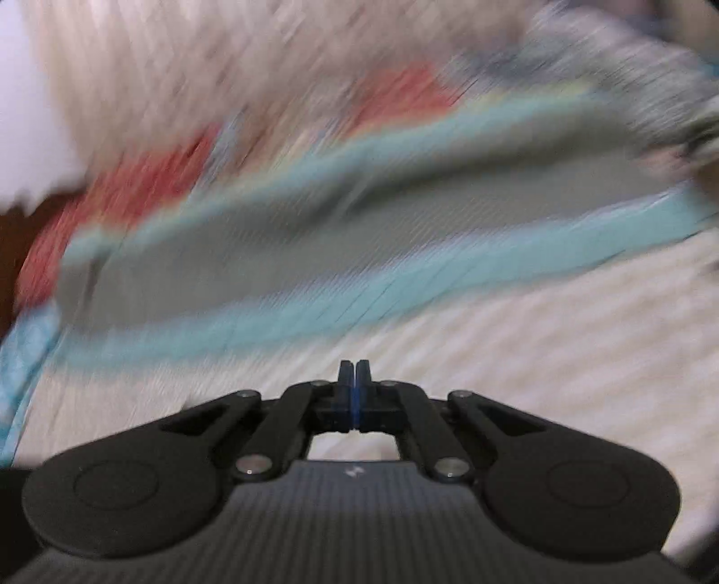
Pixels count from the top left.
Operator: Depth difference? the surface at (70,353) vs. the surface at (407,342). In millimeters, please.
Robot: 173 mm
Operator: Depth difference? the surface at (132,127) vs. the surface at (268,178). In millimeters, please.
Robot: 266 mm
Operator: Depth difference? the surface at (464,266) vs. the surface at (383,545). In millimeters, please.
Robot: 266 mm
